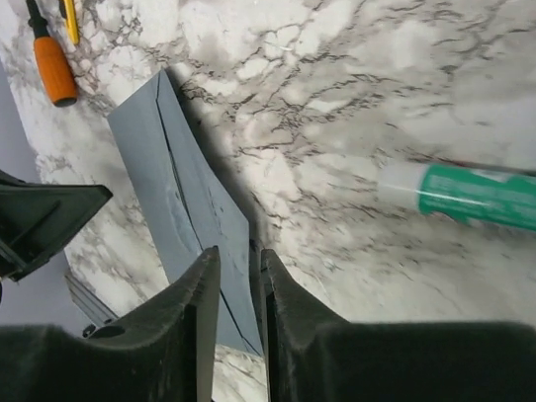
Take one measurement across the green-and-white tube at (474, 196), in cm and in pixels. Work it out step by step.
True size ≈ 1.7 cm
Edges: (471, 220), (479, 169)
Size in pixels = √((479 - 471)² + (220 - 169)²) = 52 px
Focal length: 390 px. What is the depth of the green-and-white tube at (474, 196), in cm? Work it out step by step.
Distance from the camera = focal length · true size / size in pixels = 390 · 1.7 / 52 = 12.8 cm
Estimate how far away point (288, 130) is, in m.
0.198
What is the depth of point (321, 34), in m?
0.165
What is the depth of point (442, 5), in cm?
12.8
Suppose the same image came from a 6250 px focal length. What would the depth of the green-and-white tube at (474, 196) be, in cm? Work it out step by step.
Distance from the camera = focal length · true size / size in pixels = 6250 · 1.7 / 52 = 204.3 cm
